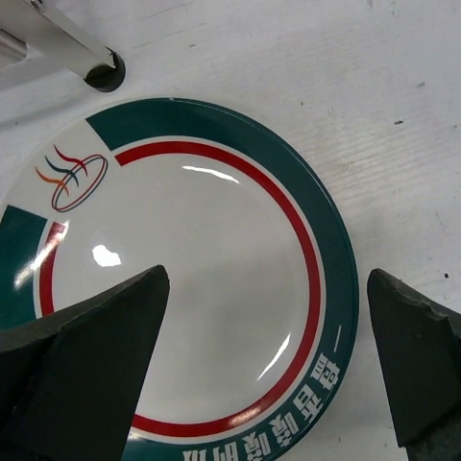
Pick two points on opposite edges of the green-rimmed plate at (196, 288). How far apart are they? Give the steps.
True size ~ 19.5 cm
Edges: (47, 143), (320, 416)
Size in the image = sqrt((320 - 47)**2 + (416 - 143)**2) = 386 px
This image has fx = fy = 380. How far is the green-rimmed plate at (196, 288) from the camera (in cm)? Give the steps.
Depth = focal length * true size / size in the image = 380 * 19.5 / 386 = 19.2 cm
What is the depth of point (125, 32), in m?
0.209
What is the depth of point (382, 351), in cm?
13.0
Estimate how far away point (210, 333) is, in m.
0.205
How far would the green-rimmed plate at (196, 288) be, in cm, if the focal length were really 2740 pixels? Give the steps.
Depth = focal length * true size / size in the image = 2740 * 19.5 / 386 = 138.4 cm
